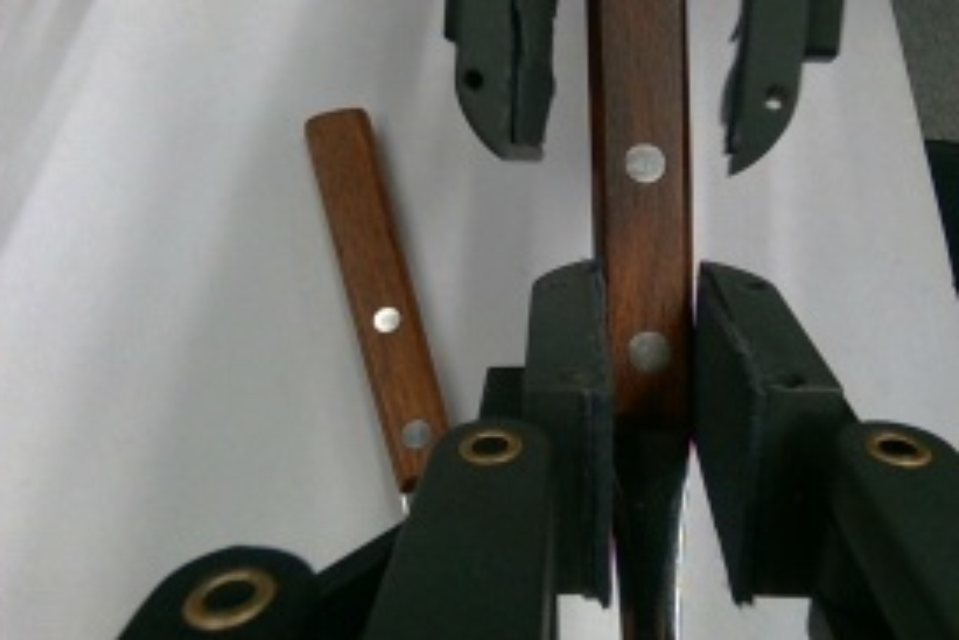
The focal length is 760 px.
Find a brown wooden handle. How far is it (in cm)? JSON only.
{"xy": [341, 134], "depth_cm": 18.6}
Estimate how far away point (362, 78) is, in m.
0.21
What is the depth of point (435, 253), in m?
0.18
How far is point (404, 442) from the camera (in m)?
0.15
